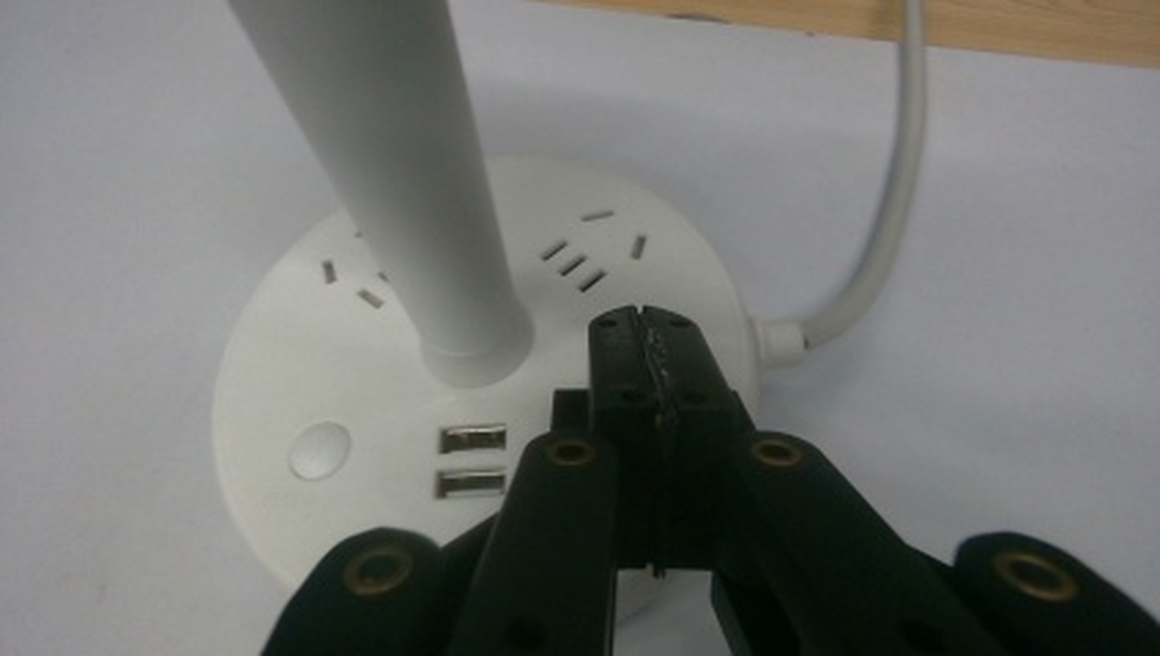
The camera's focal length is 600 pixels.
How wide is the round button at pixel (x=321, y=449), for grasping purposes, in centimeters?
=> 1.2 centimeters
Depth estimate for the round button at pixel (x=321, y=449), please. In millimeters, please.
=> 117 millimeters
